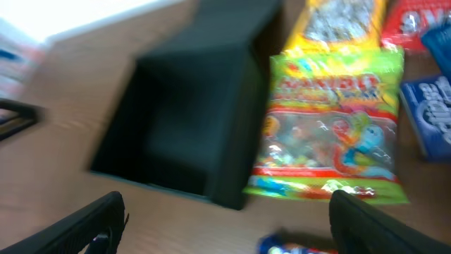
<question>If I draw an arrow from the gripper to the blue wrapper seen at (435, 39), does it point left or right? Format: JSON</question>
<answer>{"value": "right"}</answer>
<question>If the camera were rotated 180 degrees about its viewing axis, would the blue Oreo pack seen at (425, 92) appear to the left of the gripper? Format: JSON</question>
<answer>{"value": "yes"}</answer>
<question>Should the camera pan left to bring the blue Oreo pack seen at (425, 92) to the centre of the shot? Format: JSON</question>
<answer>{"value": "no"}</answer>
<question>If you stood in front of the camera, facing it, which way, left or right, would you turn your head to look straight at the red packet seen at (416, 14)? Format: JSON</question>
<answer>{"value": "left"}</answer>
